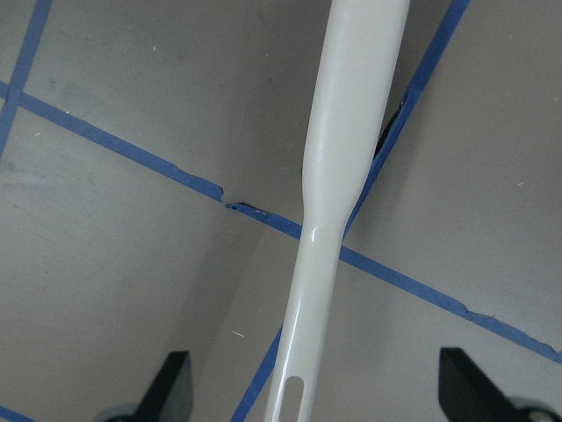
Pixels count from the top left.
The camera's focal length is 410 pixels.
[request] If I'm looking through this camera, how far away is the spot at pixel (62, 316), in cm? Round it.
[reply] Maybe 30 centimeters.
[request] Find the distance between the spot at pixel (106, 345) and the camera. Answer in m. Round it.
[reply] Depth: 0.31 meters.
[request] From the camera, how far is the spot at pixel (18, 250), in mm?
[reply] Close to 294 millimeters.
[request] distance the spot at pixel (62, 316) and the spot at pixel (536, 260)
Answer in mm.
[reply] About 346 millimeters.
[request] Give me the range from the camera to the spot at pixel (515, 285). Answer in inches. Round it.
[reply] The camera is 11 inches from the spot at pixel (515, 285).
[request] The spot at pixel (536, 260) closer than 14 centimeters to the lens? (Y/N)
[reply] N
